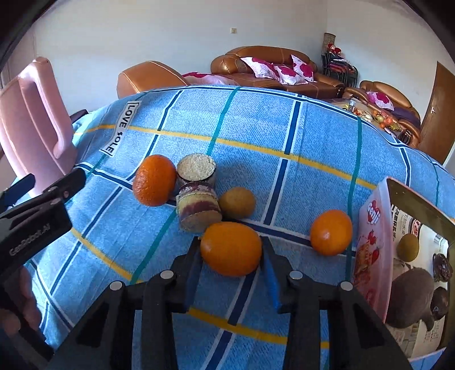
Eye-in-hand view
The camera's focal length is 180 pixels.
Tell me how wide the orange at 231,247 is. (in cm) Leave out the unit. 3.8
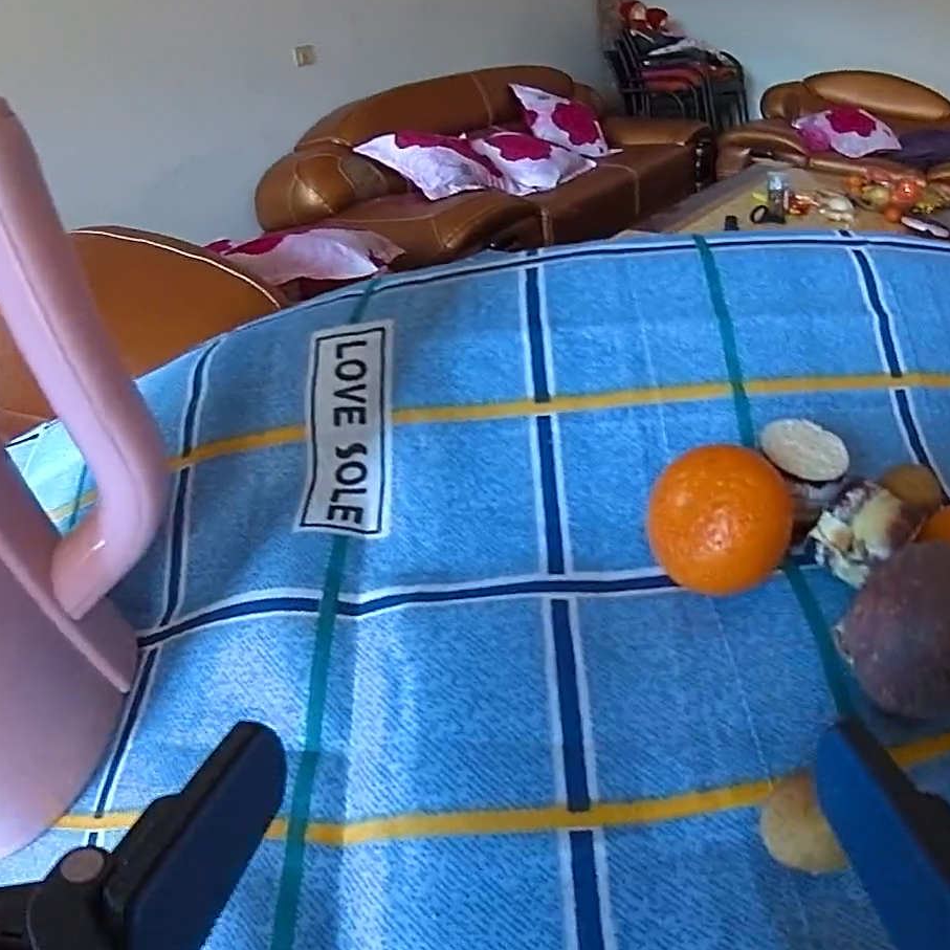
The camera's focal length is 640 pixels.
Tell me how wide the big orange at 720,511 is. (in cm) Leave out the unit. 4.4
